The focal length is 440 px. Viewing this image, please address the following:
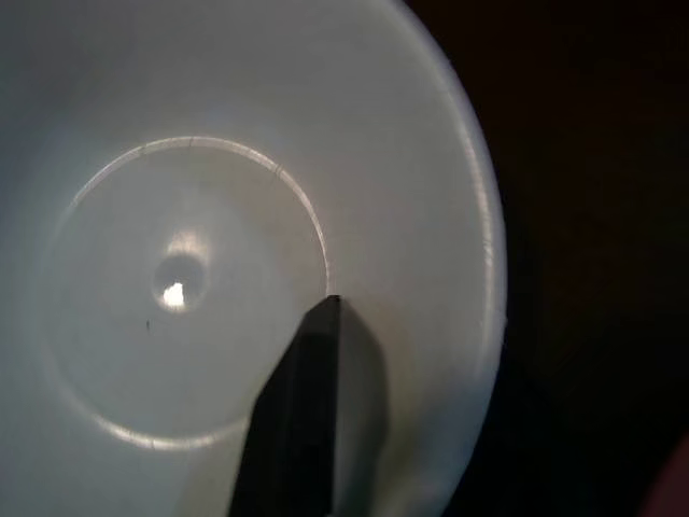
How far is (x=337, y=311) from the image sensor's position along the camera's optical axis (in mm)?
98

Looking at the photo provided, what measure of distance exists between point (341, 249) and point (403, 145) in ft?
0.111

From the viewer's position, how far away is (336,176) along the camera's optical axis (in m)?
0.114

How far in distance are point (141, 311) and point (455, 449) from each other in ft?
0.314

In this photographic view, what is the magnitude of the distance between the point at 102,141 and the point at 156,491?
101mm

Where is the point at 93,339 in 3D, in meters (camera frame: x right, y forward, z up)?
(-0.073, 0.128, -0.025)

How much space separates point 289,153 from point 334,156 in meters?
0.016

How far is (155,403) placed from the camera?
0.123 m

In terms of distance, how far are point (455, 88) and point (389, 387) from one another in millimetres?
62

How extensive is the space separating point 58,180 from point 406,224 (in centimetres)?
10.6

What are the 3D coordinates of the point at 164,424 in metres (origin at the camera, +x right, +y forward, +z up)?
(-0.050, 0.122, -0.048)

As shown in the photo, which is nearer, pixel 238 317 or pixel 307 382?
pixel 307 382

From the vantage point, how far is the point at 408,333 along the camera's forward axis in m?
0.093

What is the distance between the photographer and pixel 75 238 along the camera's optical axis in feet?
0.437

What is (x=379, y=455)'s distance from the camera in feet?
0.287

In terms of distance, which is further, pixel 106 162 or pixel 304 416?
pixel 106 162

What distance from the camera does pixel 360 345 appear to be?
107 millimetres

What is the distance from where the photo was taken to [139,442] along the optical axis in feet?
0.401

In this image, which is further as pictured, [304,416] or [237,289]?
[237,289]

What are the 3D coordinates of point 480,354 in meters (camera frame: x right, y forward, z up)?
(0.023, 0.075, -0.017)

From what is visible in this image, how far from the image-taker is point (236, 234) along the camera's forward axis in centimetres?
12.6
